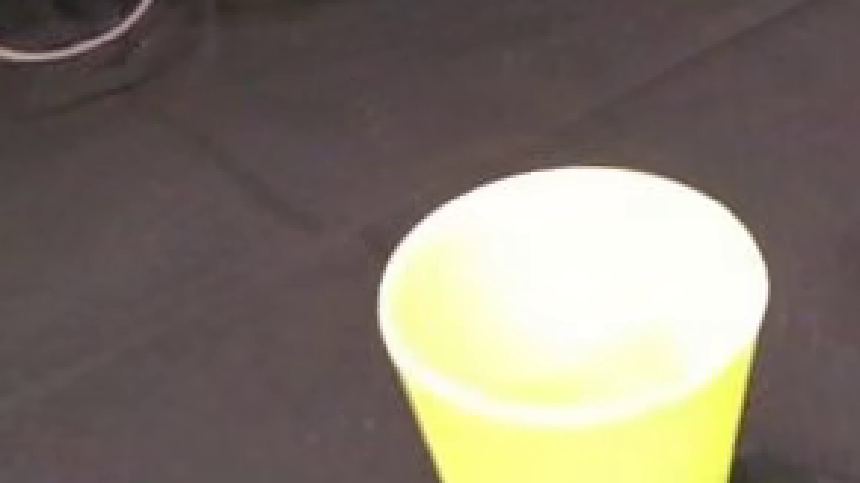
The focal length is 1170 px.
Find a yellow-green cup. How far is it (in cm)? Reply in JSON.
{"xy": [567, 309], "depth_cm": 22.1}
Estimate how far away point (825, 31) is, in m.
0.419
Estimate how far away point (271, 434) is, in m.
0.285
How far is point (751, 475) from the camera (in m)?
0.261
